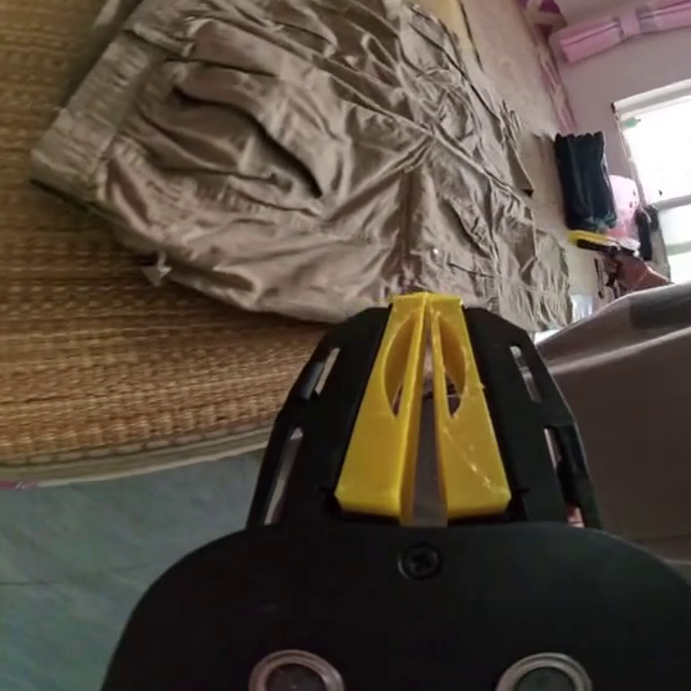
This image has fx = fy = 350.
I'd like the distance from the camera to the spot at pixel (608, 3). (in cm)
126.2 centimetres
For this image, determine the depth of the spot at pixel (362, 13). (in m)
0.363 metres
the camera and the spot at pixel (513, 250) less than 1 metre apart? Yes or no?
Yes
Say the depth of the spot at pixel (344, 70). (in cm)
33.6 centimetres
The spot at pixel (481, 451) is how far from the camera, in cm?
7.0 centimetres
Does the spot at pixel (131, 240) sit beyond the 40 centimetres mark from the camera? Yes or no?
No
